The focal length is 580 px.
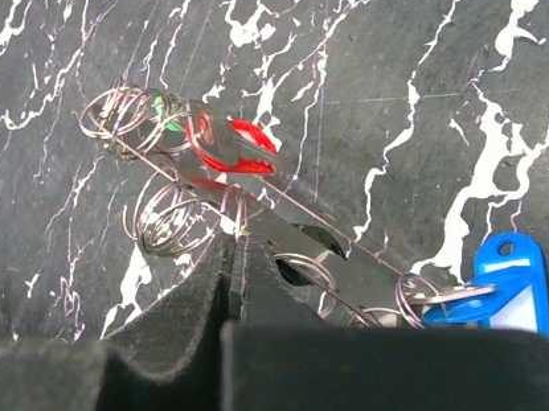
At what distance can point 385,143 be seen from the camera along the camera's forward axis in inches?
8.94

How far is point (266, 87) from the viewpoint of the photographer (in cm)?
25.8

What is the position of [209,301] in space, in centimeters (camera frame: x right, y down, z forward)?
(-1.1, 1.6, 9.6)

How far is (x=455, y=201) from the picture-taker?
0.694 ft

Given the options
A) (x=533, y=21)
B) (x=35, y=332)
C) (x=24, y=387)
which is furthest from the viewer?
(x=35, y=332)

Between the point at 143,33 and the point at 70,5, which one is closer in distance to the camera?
the point at 143,33

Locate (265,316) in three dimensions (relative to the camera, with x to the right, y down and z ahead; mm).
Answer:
(-1, 17, 89)

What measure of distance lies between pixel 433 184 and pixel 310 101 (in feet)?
0.213

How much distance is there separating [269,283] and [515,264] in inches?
4.61

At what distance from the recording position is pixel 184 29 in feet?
0.940

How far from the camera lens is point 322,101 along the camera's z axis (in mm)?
243

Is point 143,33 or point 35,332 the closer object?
point 143,33

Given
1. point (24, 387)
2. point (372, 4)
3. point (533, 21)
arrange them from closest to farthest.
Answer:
point (24, 387) → point (533, 21) → point (372, 4)

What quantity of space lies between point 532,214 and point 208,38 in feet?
0.551

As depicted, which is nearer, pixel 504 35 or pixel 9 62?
pixel 504 35

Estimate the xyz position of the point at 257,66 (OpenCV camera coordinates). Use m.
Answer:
(-0.008, -0.064, 0.261)

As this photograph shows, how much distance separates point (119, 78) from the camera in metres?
0.309

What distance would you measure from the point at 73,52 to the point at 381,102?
197 mm

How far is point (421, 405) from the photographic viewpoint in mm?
32

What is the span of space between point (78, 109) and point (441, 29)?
0.678ft

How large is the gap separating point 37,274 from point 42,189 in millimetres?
50

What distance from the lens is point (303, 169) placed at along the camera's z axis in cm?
24.6

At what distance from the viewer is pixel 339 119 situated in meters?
0.238
